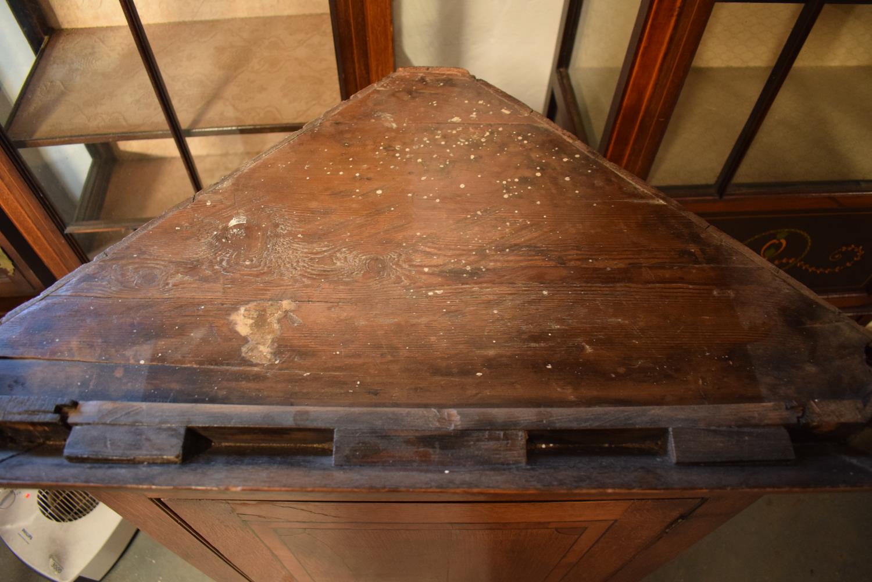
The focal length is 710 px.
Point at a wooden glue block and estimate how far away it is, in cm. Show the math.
Location: (729, 445)
Opposite edges: (669, 446), (792, 444)
Size in the image = √((792 − 669)² + (446 − 444)²) = 123 px
Physical size ≈ 11.4 cm
Distance = focal length × physical size ÷ size in the image = 710 × 11.4 ÷ 123 = 65.8 cm
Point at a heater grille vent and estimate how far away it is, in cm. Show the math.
Location: (64, 504)
Opposite edges: (36, 503), (96, 506)
Size in the image = √((96 − 36)² + (506 − 503)²) = 60 px
Physical size ≈ 10.3 cm
Distance = focal length × physical size ÷ size in the image = 710 × 10.3 ÷ 60 = 121.9 cm
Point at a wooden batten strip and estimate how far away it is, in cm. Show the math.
Location: (433, 416)
Opposite edges: (72, 416), (794, 416)
Size in the image = 794 − 72 = 722 px
Physical size ≈ 67.1 cm
Distance = focal length × physical size ÷ size in the image = 710 × 67.1 ÷ 722 = 66.0 cm
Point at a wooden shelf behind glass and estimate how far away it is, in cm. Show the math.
Location: (192, 74)
Opposite edges: (19, 98), (333, 61)
Size in the image = √((333 − 19)² + (98 − 61)²) = 316 px
Physical size ≈ 54.3 cm
Distance = focal length × physical size ÷ size in the image = 710 × 54.3 ÷ 316 = 122.0 cm
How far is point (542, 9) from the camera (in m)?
1.26
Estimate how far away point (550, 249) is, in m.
0.79
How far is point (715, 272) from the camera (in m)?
0.78
